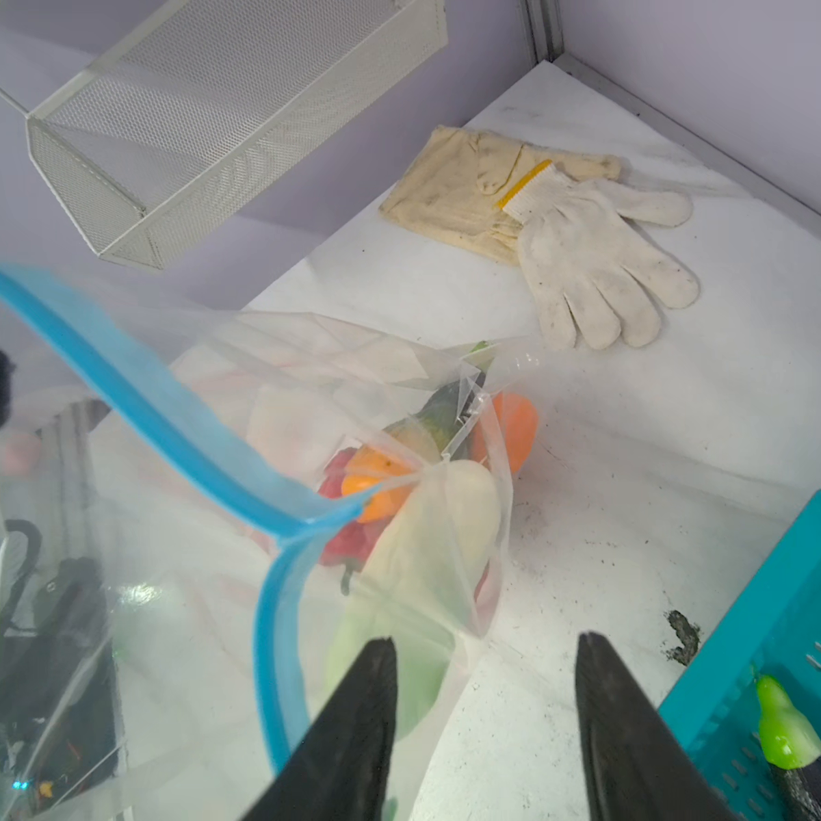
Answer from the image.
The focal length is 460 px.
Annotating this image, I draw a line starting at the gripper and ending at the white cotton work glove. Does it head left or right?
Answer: Right
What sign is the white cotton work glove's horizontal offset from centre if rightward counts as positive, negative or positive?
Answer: Positive
